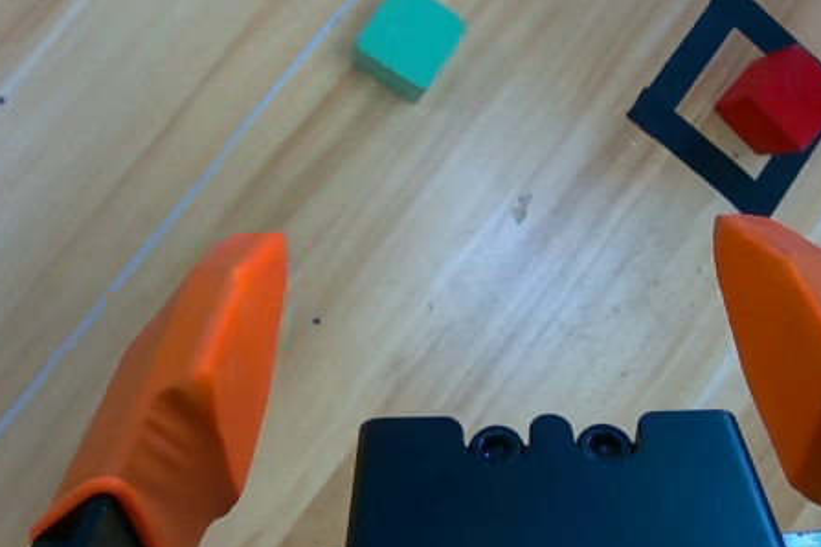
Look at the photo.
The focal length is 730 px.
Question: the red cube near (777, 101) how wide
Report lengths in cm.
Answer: 5.5

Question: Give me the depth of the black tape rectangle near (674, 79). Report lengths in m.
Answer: 0.406

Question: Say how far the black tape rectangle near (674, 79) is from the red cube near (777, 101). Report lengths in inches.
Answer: 2.3

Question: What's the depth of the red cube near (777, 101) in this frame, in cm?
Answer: 37.1

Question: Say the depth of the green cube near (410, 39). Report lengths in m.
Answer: 0.340

